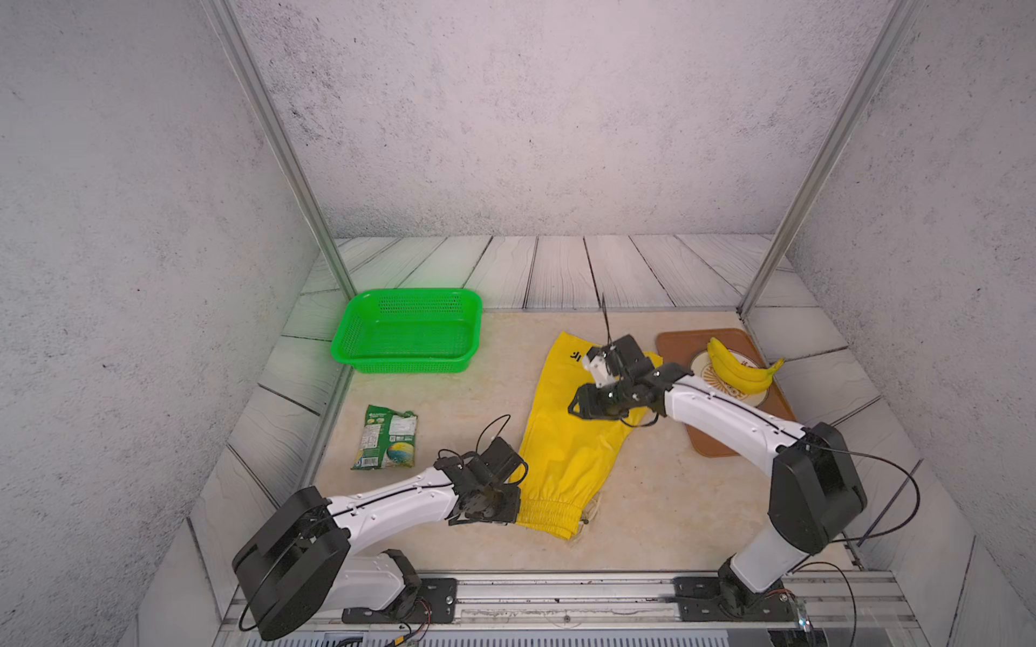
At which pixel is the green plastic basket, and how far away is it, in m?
(377, 330), 1.180 m
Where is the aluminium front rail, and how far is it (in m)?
(540, 611), 0.735 m
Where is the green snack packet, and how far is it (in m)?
(389, 438), 0.936 m
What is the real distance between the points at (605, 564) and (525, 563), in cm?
15.4
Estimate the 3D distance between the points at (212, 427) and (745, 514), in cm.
102.3
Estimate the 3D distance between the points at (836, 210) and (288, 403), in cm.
129.8
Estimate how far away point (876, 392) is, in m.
0.803
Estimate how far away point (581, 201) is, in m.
1.004
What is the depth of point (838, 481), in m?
0.468
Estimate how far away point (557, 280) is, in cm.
118.5
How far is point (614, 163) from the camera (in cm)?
93.6
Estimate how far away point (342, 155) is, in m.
0.920
